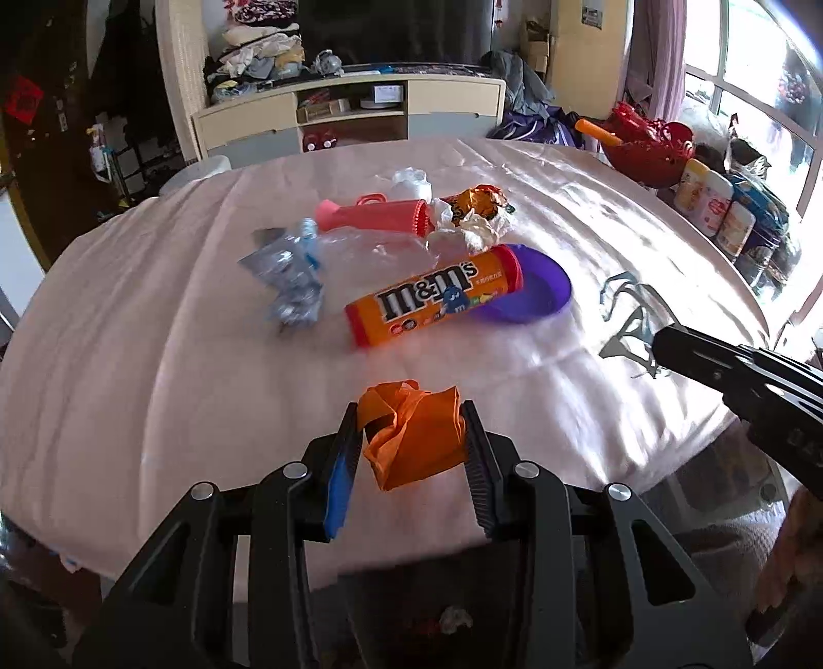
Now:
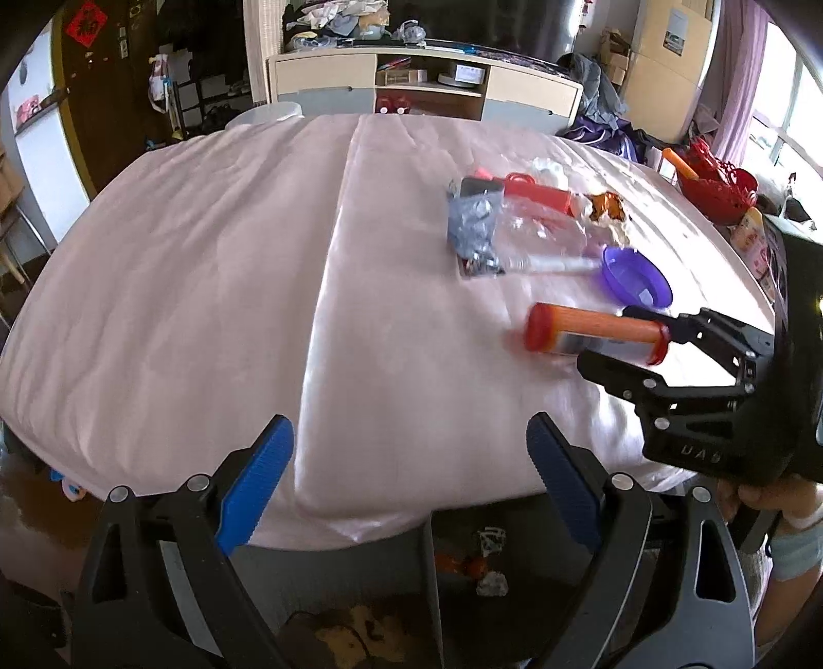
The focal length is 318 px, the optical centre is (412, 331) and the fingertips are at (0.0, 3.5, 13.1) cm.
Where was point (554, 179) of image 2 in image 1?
[413, 190]
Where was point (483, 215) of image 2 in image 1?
[286, 265]
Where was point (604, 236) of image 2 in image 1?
[458, 243]
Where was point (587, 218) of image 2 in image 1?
[447, 225]
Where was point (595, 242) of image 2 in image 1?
[448, 253]
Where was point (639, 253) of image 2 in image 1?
[525, 248]
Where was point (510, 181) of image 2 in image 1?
[356, 207]
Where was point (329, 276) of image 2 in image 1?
[162, 377]
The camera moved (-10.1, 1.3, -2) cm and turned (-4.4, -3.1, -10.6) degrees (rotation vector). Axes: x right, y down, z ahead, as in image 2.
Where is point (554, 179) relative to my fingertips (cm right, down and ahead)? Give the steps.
In image 1: (413, 190)
Lens distortion: too large to triangulate
Depth: about 25.6 cm
Right of the camera: about 13.6 cm
Down from the camera: about -14.4 cm
From the fingertips = (right, down, depth) - fingertips = (13.6, -14.4, 25.6) - (0.0, 3.5, 13.1) = (13.6, -17.9, 12.5) cm
Would the fingertips close on that exact spot? no
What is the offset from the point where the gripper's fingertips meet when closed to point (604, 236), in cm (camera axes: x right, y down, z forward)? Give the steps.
In image 1: (458, 243)
Lens distortion: too large to triangulate
Depth: about 20.7 cm
Right of the camera: about 15.0 cm
Down from the camera: about -7.4 cm
From the fingertips = (right, down, depth) - fingertips = (15.0, -7.4, 20.7) - (0.0, 3.5, 13.1) = (15.0, -10.9, 7.6) cm
Would the fingertips close on that exact spot? no
